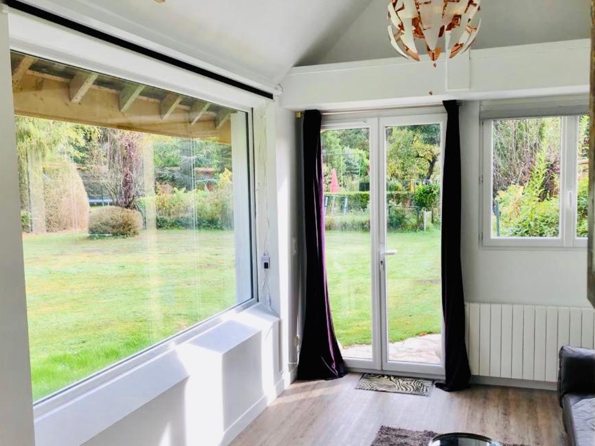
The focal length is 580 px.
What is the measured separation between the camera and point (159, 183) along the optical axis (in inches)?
135

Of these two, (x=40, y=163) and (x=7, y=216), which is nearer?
(x=7, y=216)

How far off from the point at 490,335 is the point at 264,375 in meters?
1.81

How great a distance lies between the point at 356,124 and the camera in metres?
4.86

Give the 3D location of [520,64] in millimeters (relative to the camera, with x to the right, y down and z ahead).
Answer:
(1545, -1098, 4025)

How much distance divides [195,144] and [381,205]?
1769 mm

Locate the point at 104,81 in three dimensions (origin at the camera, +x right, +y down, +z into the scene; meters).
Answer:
(-1.00, -0.74, 3.02)

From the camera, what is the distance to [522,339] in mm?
4462

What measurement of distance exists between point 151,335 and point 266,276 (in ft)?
4.66

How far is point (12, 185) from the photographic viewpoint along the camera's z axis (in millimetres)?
2123

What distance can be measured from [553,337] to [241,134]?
2.85 metres

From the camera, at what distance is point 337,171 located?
4.95 metres

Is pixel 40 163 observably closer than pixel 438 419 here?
Yes

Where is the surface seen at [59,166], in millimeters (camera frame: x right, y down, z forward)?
(-1113, -261, 2691)

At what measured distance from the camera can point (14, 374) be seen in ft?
6.91

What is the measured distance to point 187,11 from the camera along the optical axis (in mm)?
3018

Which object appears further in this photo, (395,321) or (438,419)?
(395,321)

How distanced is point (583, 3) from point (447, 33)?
2.74 metres

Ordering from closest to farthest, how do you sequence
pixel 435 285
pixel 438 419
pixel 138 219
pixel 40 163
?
pixel 40 163, pixel 138 219, pixel 438 419, pixel 435 285

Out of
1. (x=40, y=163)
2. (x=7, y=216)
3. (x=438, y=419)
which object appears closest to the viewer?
(x=7, y=216)

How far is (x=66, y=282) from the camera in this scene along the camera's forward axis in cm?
273

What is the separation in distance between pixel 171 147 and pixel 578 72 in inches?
109

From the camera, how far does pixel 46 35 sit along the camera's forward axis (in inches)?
95.6
